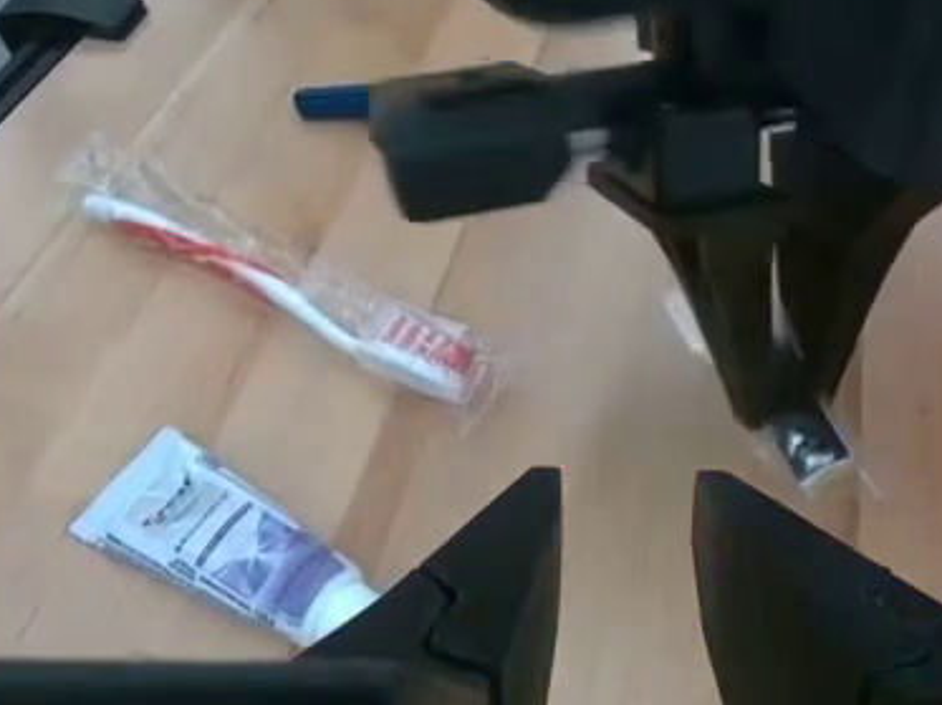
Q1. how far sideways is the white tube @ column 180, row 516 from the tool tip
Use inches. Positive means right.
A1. -4.4

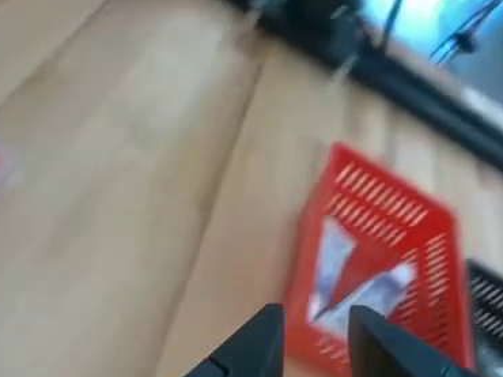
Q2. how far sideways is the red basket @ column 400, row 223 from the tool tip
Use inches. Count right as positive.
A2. 3.1

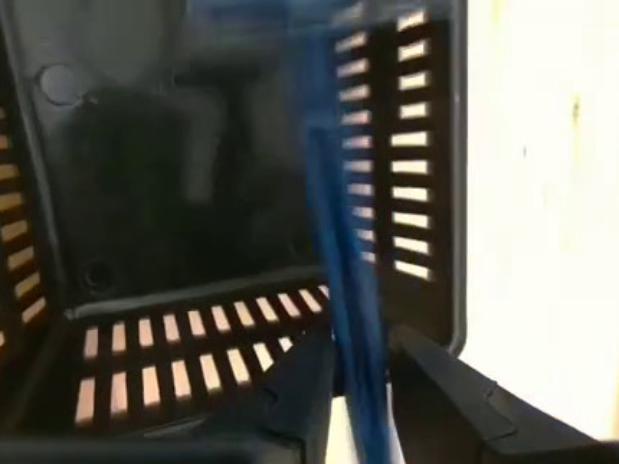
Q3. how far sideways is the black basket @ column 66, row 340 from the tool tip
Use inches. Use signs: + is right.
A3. -3.1

